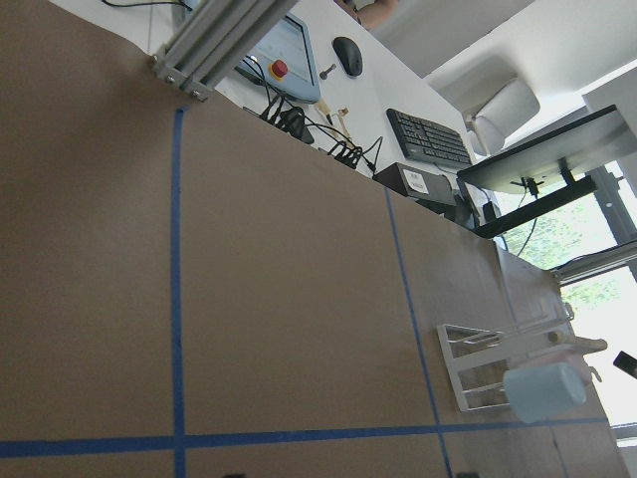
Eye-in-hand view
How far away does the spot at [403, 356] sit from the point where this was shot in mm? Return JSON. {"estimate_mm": 650}
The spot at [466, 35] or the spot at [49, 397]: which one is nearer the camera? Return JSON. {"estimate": "spot at [49, 397]"}
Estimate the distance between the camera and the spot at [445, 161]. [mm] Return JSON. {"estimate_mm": 1314}
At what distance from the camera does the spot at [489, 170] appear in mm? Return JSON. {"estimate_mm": 996}
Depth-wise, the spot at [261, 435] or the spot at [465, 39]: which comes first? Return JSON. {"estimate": "spot at [261, 435]"}
